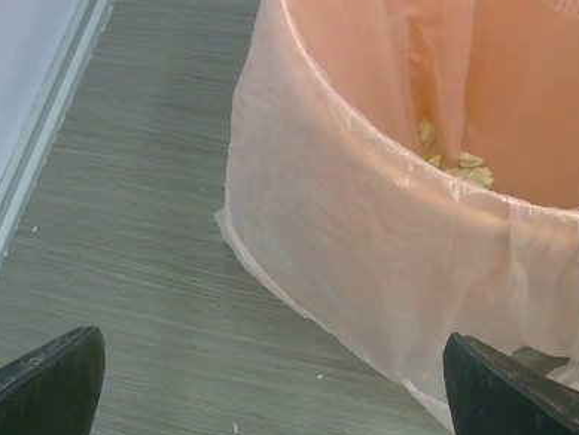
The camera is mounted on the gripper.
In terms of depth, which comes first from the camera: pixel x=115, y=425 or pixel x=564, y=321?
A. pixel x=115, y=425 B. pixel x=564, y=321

B

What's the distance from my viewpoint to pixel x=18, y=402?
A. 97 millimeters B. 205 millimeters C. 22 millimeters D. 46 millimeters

A

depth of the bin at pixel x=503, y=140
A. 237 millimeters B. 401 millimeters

B

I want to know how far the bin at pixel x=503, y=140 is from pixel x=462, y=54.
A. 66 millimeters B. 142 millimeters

A

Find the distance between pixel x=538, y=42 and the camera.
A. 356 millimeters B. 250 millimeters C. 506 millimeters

A

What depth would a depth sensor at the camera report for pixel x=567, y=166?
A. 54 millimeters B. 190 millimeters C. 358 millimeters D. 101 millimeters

C

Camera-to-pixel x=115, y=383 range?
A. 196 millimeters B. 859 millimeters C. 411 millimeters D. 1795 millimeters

C

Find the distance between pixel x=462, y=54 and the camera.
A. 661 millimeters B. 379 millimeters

B

